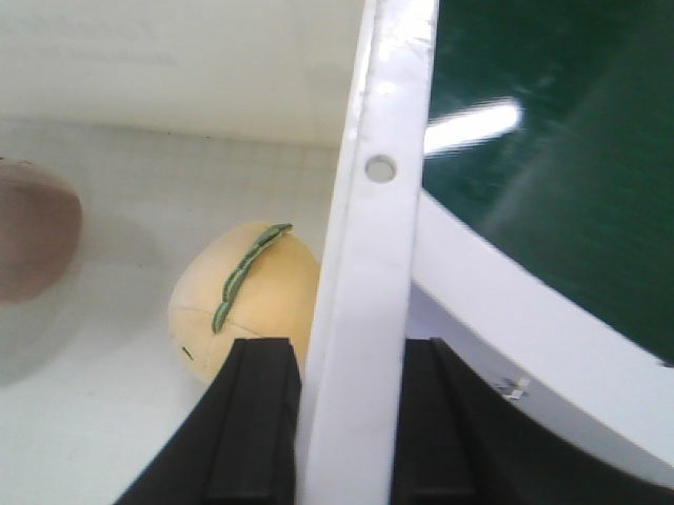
> What depth does the camera see point (36, 468) at?
11.4 inches
> Point to a green leaf, then give the depth in inches.
(231, 285), 9.4 inches
> Range to point (298, 81)?
10.7 inches
